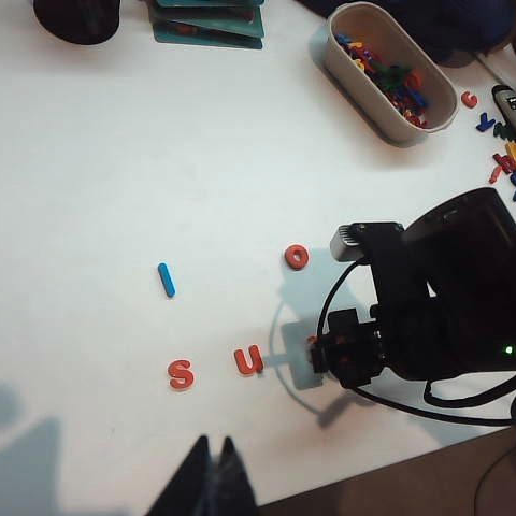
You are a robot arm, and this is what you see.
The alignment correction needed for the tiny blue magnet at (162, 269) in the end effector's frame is 8 centimetres to the left and 14 centimetres down.
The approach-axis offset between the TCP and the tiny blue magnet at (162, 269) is 31 centimetres.
